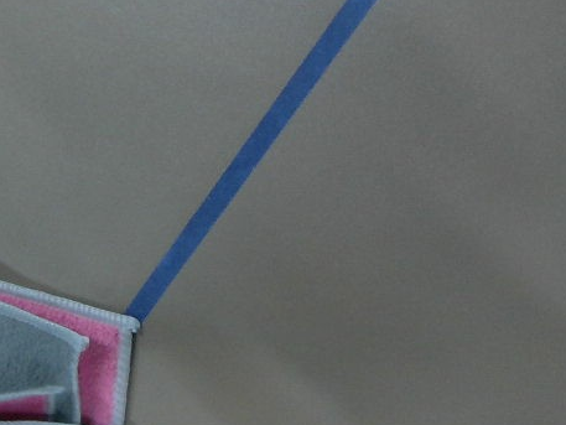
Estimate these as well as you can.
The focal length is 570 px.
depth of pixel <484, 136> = 228 millimetres
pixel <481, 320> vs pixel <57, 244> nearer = Pixel <481, 320>
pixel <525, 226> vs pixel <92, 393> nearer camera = Pixel <525, 226>
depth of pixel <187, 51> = 255 millimetres
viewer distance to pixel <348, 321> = 252 millimetres
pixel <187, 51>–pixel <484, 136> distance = 134 millimetres
